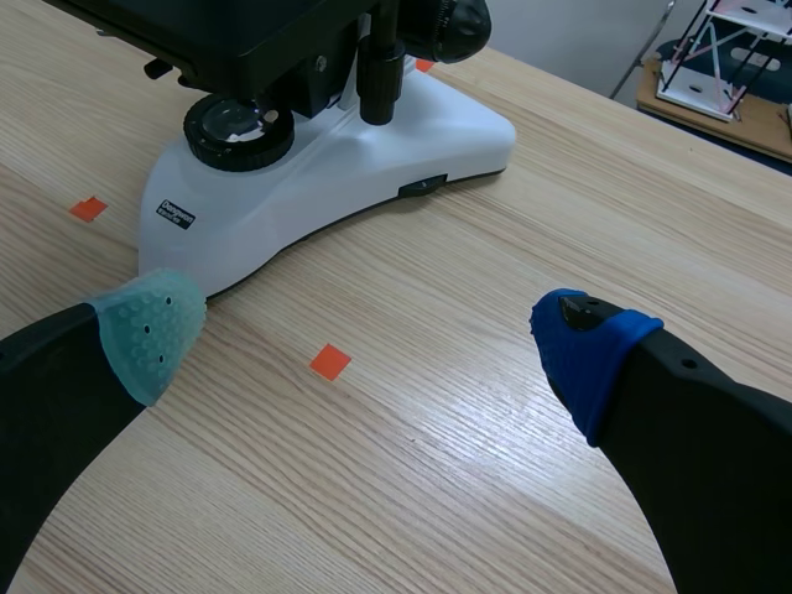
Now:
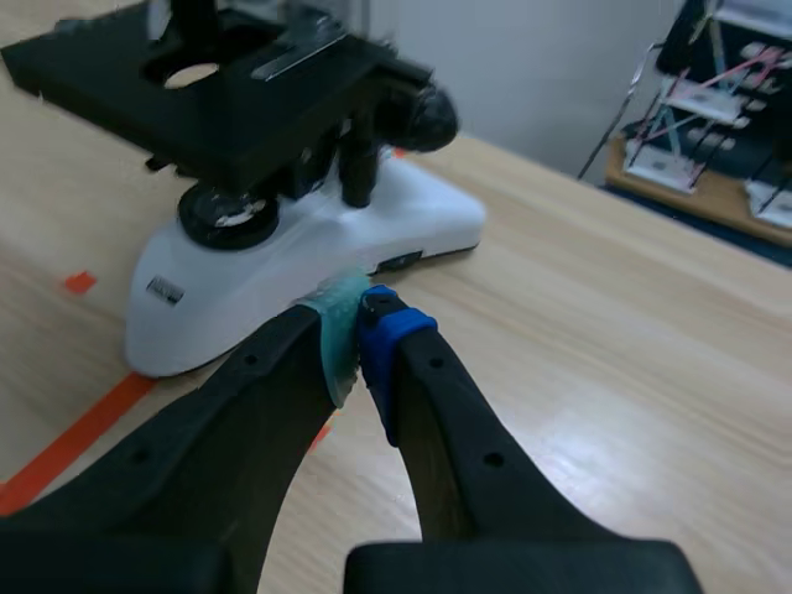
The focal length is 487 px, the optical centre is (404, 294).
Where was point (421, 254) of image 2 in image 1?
[446, 177]
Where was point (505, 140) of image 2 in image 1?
[529, 63]
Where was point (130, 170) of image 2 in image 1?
[133, 88]
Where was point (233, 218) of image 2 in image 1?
[243, 135]
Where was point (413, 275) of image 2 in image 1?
[437, 200]
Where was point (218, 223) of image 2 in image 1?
[228, 141]
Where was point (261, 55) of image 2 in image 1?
out of view
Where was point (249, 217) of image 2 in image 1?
[261, 134]
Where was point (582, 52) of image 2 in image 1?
out of view
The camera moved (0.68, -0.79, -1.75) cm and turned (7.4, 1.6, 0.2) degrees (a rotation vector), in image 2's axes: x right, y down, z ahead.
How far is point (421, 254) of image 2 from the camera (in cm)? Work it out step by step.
Match in image 1: (446, 177)
Lens distortion: small
Corrected for the turn = (446, 177) rotated by (-7.4, -1.6, -0.2) degrees = (431, 242)
Parallax in y = 242 - 254 = -12 px
Pixels from centre = 242 - 294 = -52 px
Depth = (focal length * move down - pixels from centre * move ahead) / parallax = (487 * (-0.79) - (-52) * (-1.75)) / (-12) = (-384.73 - 91) / (-12) = -475.73 / (-12) = 39.6 cm
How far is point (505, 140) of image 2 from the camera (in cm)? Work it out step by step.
Match in image 1: (529, 63)
Lens distortion: small
Corrected for the turn = (529, 63) rotated by (-7.4, -1.6, -0.2) degrees = (508, 137)
Parallax in x = 508 - 505 = 3 px, too small to triangulate
Depth by eye: about 147.5 cm
